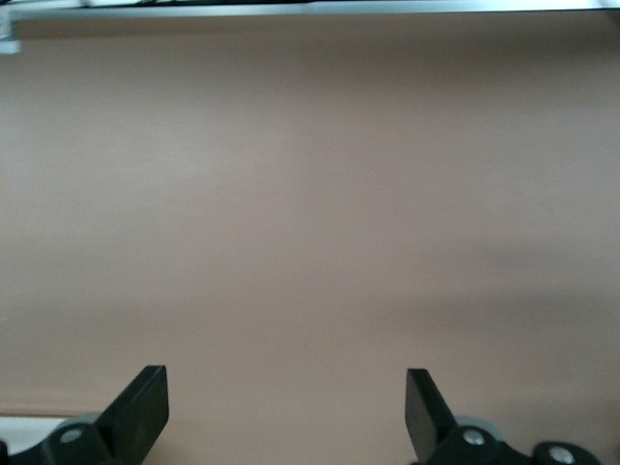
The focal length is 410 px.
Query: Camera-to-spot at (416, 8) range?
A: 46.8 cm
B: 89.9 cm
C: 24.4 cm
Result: A
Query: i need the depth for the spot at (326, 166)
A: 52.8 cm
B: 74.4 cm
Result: A
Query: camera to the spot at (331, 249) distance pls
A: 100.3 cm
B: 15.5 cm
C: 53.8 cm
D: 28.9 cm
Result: C
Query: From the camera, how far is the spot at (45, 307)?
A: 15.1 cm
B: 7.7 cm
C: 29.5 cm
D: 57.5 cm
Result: D
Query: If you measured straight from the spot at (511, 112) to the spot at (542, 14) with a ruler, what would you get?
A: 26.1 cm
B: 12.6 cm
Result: B
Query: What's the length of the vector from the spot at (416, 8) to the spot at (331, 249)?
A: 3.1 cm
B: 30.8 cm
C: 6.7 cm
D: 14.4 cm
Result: B
